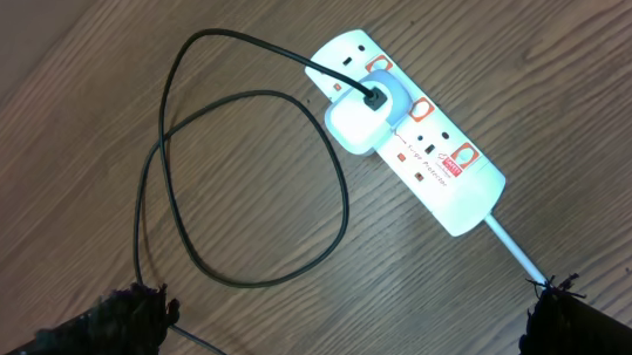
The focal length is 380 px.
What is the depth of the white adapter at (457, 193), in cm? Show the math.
True span ≈ 28.2 cm
Edge pixels: (316, 52), (544, 280)
Span in pixels = √((544 - 316)² + (280 - 52)²) = 322 px
Distance = focal length × true span / span in pixels = 380 × 28.2 / 322 = 33.3 cm
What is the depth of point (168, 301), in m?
0.401
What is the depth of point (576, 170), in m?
0.319
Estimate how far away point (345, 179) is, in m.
0.364
